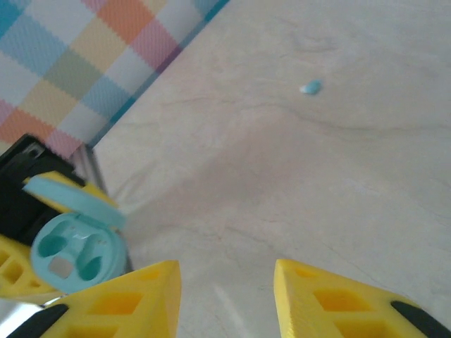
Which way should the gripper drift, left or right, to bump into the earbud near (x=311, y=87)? right
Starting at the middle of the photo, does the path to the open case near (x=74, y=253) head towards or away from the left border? towards
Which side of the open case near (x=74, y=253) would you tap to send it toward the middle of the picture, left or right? left
